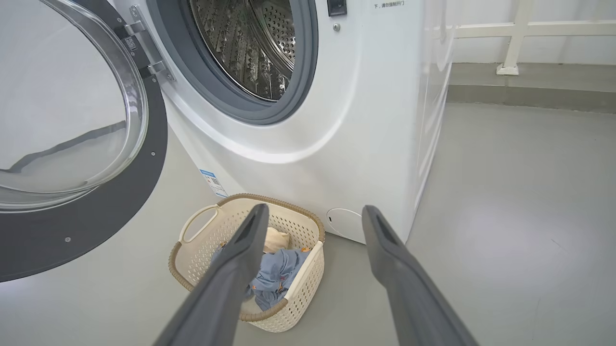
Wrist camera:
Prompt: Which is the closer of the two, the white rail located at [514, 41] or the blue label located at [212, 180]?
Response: the blue label

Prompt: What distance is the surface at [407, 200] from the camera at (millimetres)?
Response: 362mm

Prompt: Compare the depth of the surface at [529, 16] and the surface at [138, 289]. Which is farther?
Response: the surface at [529, 16]

